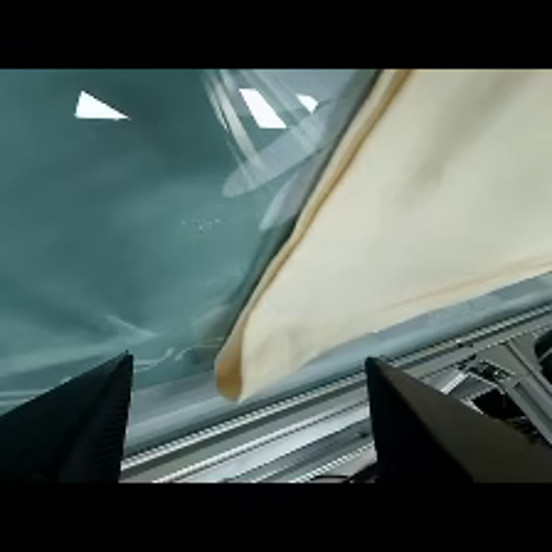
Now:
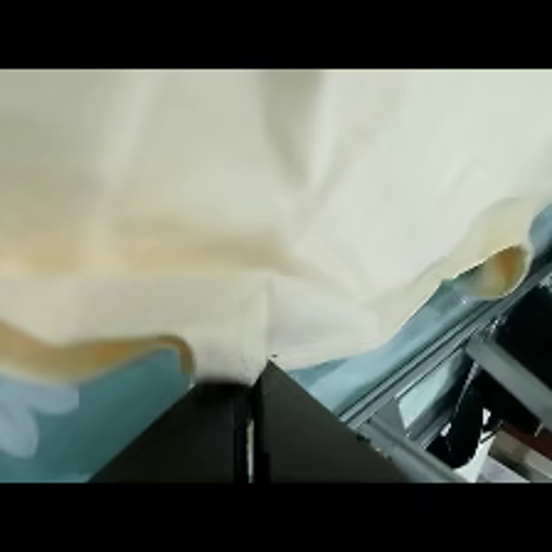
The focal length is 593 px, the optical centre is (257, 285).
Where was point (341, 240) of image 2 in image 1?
out of view
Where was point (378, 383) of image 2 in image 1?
[512, 314]
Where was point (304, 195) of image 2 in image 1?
out of view
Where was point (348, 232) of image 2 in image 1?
out of view
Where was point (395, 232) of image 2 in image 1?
out of view
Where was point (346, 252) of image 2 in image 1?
out of view
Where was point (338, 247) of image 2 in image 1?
out of view
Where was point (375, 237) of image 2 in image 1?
out of view
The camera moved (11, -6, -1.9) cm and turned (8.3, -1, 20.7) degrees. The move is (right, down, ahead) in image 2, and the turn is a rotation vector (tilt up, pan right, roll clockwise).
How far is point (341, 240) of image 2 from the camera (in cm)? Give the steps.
Same point in image 1: out of view, so can't triangulate
Estimated depth ≈ 29.6 cm
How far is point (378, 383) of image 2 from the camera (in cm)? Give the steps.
Same point in image 1: (512, 314)
Lens distortion: small
Corrected for the turn = (512, 314) rotated by (-8.3, 1, -20.7) degrees = (535, 304)
Disparity in x = 535 - 378 = 157 px
Pixels from centre = 535 - 257 = 278 px
Depth = (focal length × move right - pixels from centre × move ahead) / disparity = (593 × 11 - 278 × (-1.9)) / 157 = (6523 - (-528.2)) / 157 = 7051.2 / 157 = 44.9 cm
